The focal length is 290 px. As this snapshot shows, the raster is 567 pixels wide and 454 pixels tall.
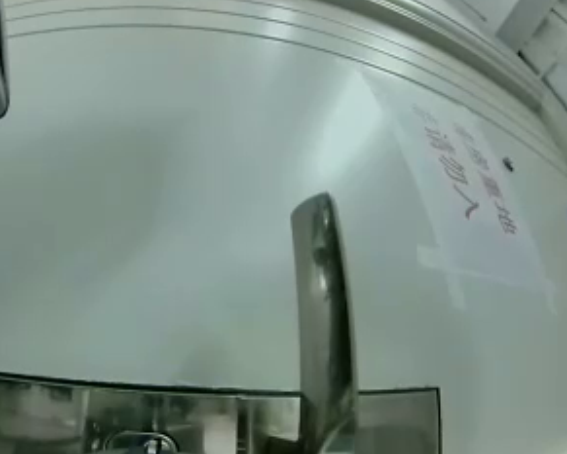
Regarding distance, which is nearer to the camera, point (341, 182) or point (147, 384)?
point (147, 384)

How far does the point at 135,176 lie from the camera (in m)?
0.20

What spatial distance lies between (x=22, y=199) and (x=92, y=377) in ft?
0.47

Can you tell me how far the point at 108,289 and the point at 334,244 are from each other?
0.13 meters

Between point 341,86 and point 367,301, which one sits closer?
point 367,301

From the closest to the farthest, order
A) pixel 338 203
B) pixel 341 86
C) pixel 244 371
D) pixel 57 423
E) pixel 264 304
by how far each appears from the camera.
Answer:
pixel 57 423, pixel 244 371, pixel 264 304, pixel 338 203, pixel 341 86

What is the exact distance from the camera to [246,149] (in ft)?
0.84

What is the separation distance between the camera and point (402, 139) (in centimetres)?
35.8

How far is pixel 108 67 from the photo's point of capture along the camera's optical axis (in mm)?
272

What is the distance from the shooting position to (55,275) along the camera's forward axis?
0.14m

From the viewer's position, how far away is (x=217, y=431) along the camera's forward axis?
12.5cm

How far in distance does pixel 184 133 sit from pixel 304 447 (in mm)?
237

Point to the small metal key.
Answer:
(152, 445)

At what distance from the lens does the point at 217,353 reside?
0.15 meters

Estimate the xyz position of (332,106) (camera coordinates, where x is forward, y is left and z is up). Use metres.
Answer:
(0.343, -0.057, 0.131)

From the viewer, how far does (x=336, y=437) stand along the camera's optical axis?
0.09 m

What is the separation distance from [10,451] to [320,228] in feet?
0.62

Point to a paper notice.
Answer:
(490, 215)

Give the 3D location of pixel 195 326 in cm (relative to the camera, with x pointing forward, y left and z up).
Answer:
(15.7, 4.8, -5.6)

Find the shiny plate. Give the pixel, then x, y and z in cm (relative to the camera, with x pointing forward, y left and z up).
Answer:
[32,423], at (8.6, 11.9, -9.5)
